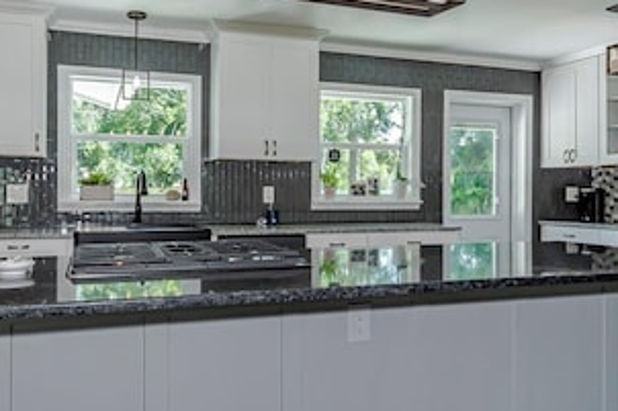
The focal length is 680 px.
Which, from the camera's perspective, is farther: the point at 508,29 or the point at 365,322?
the point at 508,29

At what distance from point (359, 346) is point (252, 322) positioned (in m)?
0.36

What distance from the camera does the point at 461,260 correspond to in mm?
2463

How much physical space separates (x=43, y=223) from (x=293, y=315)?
3281 millimetres

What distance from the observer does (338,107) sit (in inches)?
220

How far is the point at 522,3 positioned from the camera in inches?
167

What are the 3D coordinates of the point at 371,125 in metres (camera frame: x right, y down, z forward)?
(0.51, -0.67, 5.68)

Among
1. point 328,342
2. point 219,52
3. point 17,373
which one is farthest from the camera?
point 219,52

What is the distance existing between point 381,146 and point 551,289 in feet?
11.2

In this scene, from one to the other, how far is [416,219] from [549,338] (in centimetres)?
341

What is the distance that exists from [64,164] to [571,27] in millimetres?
3738

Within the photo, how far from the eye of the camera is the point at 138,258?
225 cm

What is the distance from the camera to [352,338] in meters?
2.14

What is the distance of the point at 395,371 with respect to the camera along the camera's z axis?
7.20ft

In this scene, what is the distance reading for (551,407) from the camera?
241 centimetres

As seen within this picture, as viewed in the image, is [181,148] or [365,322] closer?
[365,322]

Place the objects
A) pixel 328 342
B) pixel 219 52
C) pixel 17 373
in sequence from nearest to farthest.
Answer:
pixel 17 373, pixel 328 342, pixel 219 52

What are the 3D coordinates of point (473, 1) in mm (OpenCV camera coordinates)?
(1004, -1254, 4172)

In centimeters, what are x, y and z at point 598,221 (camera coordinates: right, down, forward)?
(249, 14, 597)

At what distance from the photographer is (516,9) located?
4379 mm

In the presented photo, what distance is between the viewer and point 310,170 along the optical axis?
541cm

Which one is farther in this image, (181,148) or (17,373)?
(181,148)

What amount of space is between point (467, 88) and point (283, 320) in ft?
14.3
